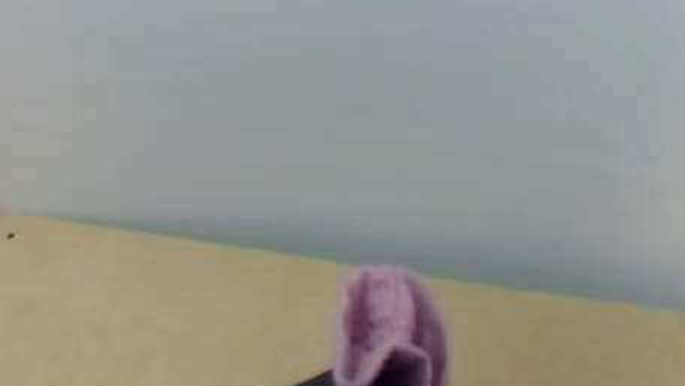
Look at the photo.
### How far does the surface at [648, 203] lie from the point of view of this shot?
About 0.341 m

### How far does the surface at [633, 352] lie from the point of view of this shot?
About 0.322 m

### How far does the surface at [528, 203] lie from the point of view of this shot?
About 0.351 m

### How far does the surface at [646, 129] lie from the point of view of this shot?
About 0.309 m

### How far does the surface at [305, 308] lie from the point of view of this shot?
About 0.334 m

